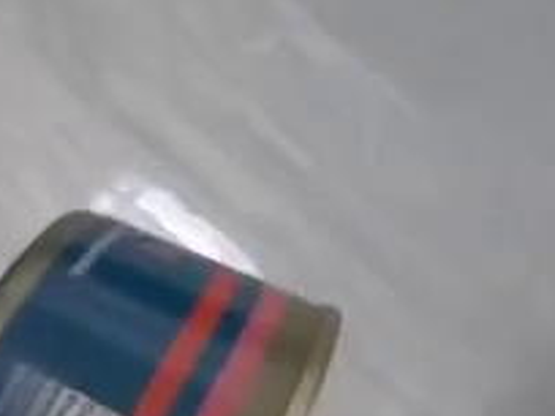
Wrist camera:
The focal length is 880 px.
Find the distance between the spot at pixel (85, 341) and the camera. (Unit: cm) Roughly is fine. The spot at pixel (85, 341) sits about 9 centimeters away.
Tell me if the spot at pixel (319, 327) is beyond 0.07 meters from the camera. Yes.
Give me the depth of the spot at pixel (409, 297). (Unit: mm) 204 millimeters from the camera.
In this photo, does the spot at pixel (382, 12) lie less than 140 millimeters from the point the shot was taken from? No.
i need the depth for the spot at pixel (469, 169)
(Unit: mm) Maybe 216 millimeters.
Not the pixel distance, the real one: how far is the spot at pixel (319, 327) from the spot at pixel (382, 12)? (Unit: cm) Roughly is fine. roughly 14 centimeters
